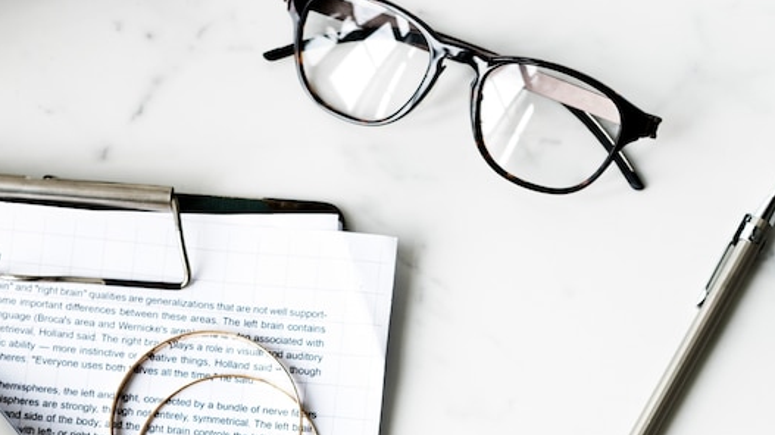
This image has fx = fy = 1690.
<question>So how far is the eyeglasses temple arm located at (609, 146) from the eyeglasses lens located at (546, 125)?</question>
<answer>Around 2.3 cm.</answer>
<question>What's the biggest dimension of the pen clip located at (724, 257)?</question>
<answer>Around 3.5 cm.</answer>
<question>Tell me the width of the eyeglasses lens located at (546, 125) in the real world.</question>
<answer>Around 4.8 cm.</answer>
